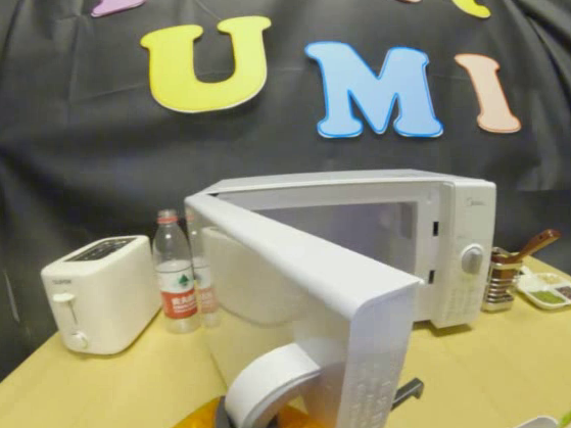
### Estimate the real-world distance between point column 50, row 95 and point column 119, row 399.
34.9 in.

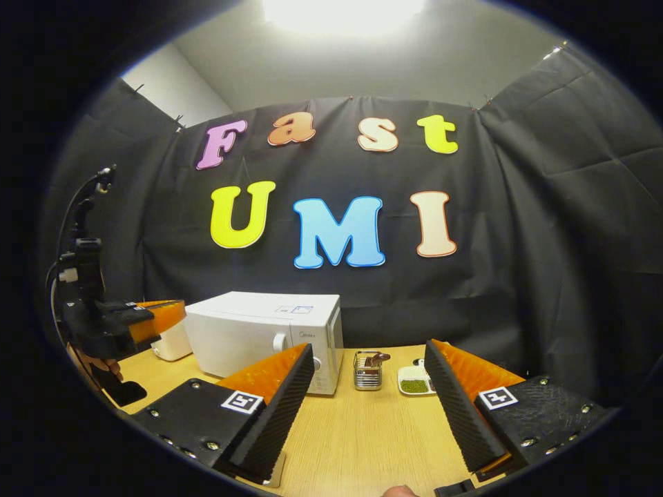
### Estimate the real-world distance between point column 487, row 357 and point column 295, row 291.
33.1 in.

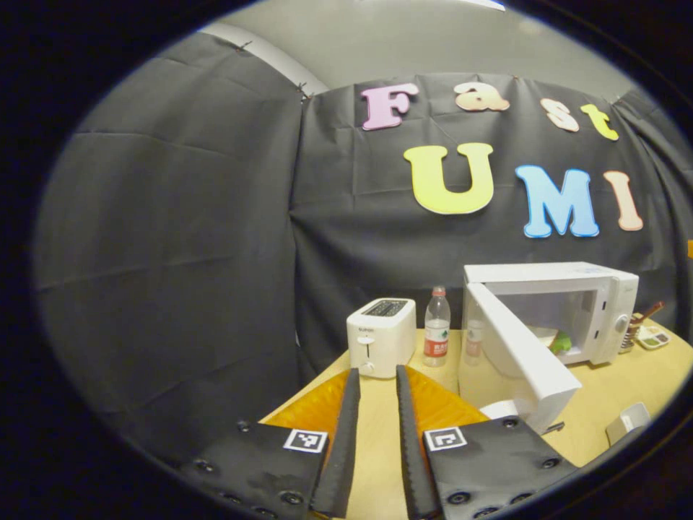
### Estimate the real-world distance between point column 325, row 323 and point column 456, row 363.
24.1 in.

